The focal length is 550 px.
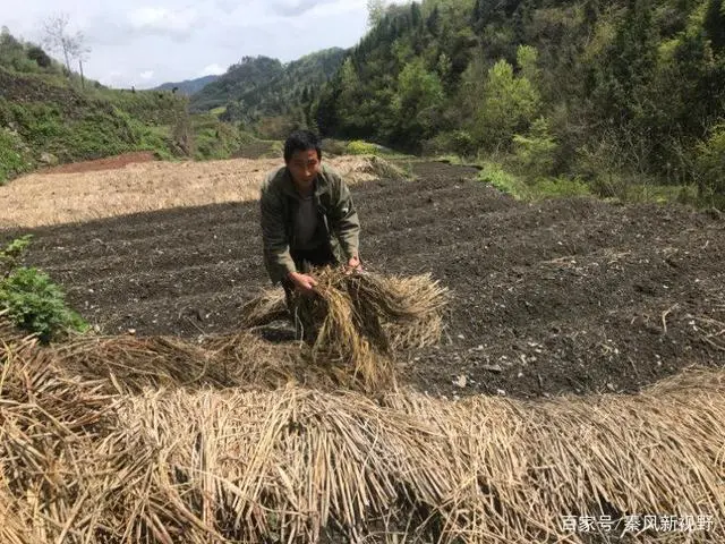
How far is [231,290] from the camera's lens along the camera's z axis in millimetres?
7141

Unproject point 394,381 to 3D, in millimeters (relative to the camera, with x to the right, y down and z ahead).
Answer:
(213, 722, 3641)

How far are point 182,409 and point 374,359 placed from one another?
1591 millimetres

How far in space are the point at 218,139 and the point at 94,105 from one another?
1597cm

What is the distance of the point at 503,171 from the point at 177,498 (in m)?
20.7

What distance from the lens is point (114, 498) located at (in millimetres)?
2229

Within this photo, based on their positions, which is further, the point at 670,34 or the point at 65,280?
the point at 670,34

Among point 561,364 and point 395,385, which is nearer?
point 395,385

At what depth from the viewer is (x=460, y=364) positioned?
4.29 metres

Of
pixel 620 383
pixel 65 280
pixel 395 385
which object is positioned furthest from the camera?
pixel 65 280

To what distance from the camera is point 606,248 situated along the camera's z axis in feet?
24.1

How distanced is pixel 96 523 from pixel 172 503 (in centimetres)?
28

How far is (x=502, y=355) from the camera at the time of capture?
4359mm

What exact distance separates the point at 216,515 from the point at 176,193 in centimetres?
1553

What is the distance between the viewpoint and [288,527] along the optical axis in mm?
2328

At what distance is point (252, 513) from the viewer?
2.31 meters

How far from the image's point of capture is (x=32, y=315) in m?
3.17

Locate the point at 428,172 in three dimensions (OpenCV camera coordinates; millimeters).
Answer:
(3138, -4694, 26109)

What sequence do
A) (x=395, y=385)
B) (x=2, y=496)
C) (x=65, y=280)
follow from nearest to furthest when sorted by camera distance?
(x=2, y=496) < (x=395, y=385) < (x=65, y=280)

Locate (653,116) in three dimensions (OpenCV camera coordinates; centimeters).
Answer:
(1146, -614, 2175)

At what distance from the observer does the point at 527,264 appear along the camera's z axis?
7.17m

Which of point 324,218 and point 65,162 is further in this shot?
point 65,162

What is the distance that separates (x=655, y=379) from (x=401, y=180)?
45.4 ft
